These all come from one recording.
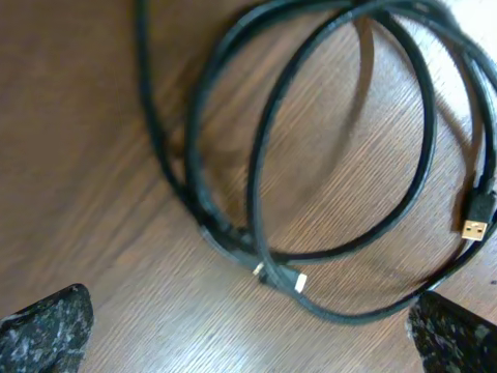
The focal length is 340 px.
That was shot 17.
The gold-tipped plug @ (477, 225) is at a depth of 20.1 centimetres.
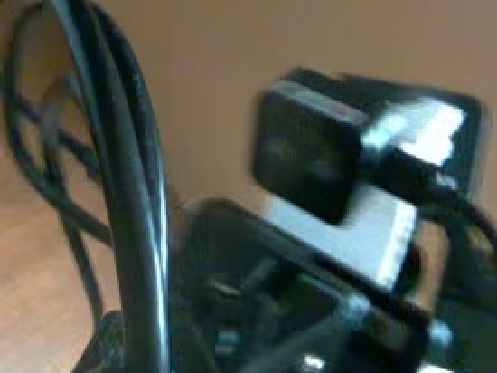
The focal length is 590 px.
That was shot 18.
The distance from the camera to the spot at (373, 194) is 21.5 centimetres.
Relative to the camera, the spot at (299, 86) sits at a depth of 20.6 centimetres.
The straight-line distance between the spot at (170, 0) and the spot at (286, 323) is 74.7 centimetres.
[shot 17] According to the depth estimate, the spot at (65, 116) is 15.5 centimetres from the camera.
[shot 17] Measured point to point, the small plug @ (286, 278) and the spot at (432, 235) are 9.8 centimetres apart.
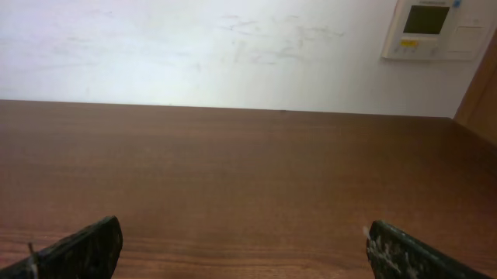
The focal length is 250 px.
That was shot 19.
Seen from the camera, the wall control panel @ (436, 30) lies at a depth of 54.2 centimetres.
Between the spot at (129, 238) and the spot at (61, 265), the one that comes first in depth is the spot at (61, 265).
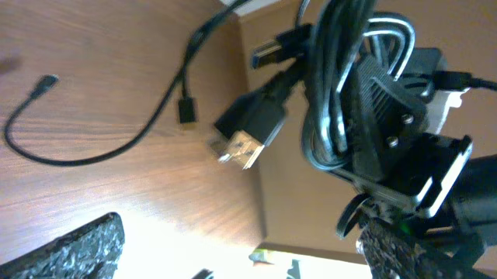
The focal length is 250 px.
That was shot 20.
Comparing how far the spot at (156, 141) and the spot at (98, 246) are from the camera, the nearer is the spot at (98, 246).
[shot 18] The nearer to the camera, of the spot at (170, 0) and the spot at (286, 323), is the spot at (286, 323).
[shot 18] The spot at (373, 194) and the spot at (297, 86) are 4.6 centimetres apart.
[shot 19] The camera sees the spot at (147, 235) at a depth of 29.0 centimetres.
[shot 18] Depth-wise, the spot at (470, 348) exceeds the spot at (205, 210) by 3.5 centimetres.
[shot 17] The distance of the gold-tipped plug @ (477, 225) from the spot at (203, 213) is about 16.7 centimetres.
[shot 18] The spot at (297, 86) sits 20.6 centimetres from the camera.
